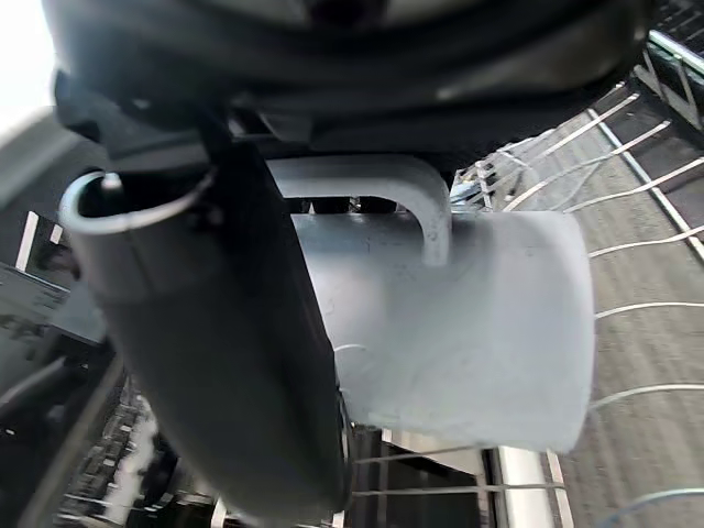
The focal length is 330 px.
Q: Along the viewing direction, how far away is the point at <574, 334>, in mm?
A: 75mm
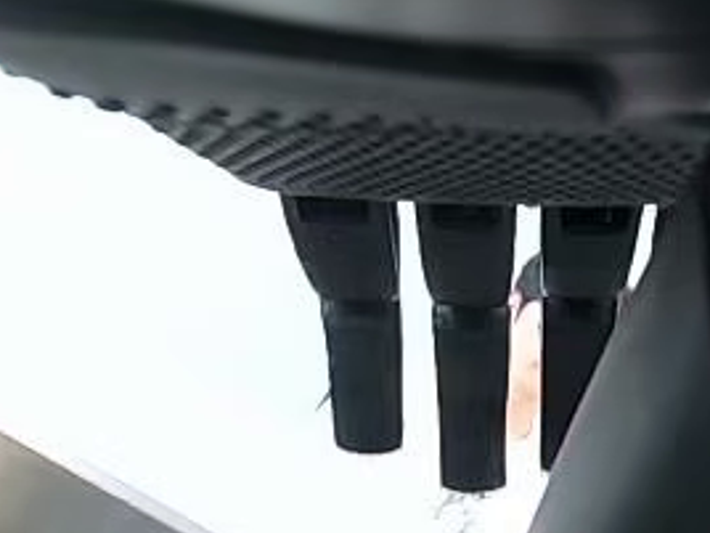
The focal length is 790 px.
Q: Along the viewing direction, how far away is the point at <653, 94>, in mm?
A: 51mm
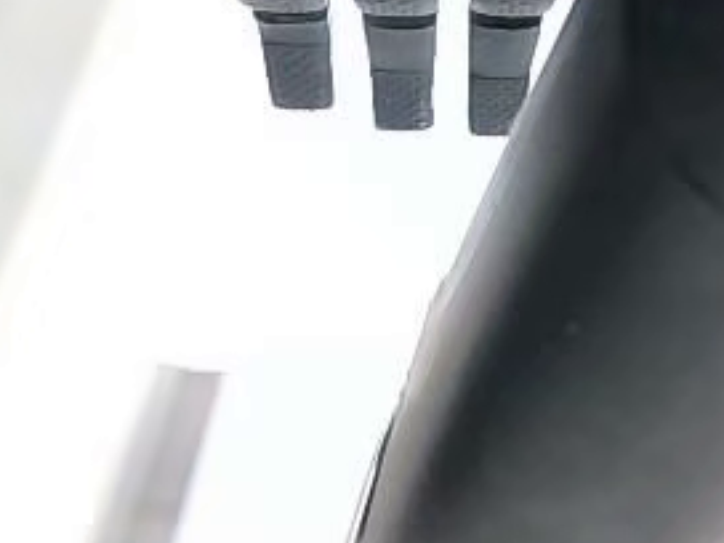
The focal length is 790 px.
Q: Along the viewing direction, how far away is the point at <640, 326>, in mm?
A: 55mm
